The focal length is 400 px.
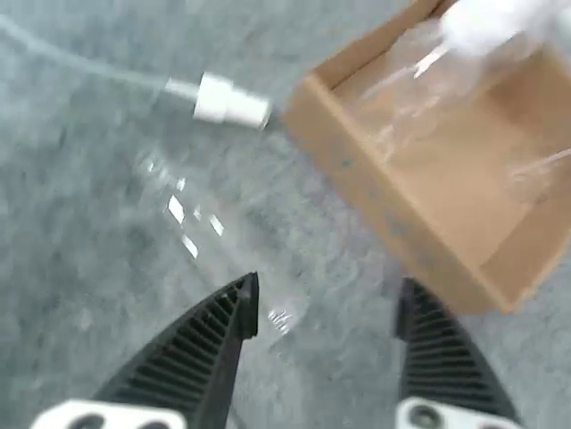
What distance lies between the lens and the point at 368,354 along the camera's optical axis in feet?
0.744

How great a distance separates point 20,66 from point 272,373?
225mm

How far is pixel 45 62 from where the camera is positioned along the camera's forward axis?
0.236 m

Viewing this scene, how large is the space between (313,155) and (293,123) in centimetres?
2.3

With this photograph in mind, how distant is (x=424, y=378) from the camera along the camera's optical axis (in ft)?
0.283

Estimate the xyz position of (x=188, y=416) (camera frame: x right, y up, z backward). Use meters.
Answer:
(-0.020, -0.038, -0.077)

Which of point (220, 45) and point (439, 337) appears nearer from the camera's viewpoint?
point (439, 337)

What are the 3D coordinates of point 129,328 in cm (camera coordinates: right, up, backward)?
(-8.2, -5.6, -20.1)

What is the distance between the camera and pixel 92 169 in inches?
8.66

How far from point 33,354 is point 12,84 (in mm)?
149

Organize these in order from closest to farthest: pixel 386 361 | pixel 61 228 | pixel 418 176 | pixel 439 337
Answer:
1. pixel 439 337
2. pixel 61 228
3. pixel 386 361
4. pixel 418 176

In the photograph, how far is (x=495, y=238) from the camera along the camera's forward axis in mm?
272

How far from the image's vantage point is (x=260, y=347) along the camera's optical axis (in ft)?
0.704

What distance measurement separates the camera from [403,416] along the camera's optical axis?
73mm

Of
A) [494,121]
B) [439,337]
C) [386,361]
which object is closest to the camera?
[439,337]

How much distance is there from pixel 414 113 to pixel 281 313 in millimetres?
166

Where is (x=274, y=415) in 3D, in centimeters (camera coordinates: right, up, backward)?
(-1.0, -10.3, -20.7)

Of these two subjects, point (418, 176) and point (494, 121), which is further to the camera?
point (494, 121)

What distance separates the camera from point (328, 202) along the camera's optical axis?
248 millimetres

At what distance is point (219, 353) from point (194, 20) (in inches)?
9.71

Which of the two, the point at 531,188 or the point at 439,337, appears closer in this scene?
the point at 439,337

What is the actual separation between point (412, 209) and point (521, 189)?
14.1cm

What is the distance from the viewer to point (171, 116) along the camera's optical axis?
243mm
